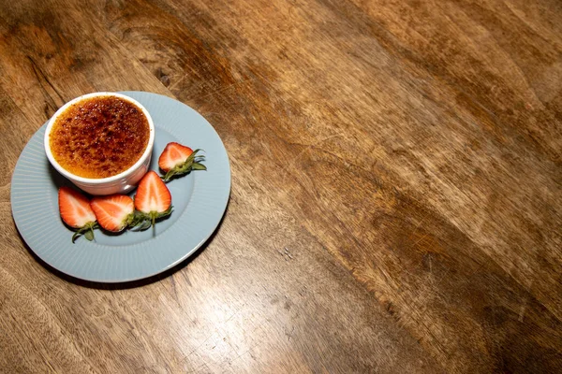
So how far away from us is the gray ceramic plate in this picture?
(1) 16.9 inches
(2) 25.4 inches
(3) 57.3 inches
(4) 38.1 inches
2
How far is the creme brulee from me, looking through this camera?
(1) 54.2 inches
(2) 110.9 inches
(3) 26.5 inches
3
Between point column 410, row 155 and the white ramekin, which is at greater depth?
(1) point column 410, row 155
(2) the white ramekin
1
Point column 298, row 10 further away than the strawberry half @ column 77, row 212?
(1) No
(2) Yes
2
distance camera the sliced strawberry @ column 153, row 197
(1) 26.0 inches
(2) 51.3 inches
1
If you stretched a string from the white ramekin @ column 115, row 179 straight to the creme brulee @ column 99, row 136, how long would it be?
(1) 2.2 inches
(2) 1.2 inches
1
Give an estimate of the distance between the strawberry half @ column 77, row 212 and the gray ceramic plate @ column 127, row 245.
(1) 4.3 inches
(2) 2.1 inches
2
